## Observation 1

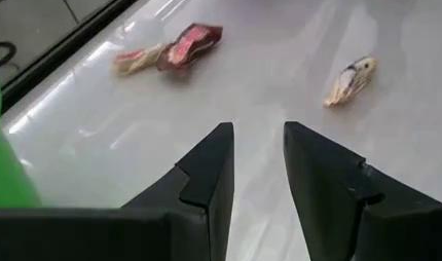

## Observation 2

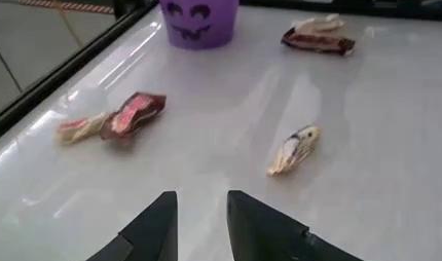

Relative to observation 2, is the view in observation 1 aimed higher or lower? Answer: Lower
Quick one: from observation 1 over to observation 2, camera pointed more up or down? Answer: Up
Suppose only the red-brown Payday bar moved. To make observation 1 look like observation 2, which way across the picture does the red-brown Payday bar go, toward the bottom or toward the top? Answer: Toward the bottom
